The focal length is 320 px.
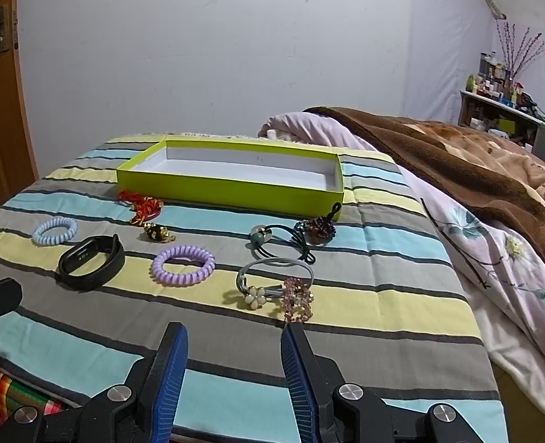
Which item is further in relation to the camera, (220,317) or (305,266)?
(305,266)

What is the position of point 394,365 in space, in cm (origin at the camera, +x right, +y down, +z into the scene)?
(8.5, 9.4, 18.8)

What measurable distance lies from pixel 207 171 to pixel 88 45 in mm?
1149

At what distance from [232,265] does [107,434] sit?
219 mm

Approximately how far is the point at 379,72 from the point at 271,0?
0.763 m

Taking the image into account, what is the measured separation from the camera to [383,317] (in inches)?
9.01

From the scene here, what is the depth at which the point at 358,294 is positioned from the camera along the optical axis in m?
0.252

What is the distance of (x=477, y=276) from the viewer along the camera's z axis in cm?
42.6

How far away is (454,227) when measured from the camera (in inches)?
18.75

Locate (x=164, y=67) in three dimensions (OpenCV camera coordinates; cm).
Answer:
(-45.7, -69.9, 125.4)

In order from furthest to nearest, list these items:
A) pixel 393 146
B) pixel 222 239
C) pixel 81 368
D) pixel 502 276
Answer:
1. pixel 393 146
2. pixel 502 276
3. pixel 222 239
4. pixel 81 368

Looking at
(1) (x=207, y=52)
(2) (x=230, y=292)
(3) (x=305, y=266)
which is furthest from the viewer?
(1) (x=207, y=52)

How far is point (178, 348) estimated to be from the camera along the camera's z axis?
97 mm

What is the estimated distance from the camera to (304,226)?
326mm

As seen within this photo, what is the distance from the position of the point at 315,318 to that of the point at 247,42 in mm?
1449

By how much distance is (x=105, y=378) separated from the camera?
156mm

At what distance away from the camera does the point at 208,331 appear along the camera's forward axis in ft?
0.671

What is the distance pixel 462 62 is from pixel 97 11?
2.366 metres

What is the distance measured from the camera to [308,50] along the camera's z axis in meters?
1.470

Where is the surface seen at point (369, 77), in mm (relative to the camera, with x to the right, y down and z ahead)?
(580, -840, 1676)

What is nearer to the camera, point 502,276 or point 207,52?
point 502,276

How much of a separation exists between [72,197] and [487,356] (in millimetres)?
488

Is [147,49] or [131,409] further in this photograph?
[147,49]
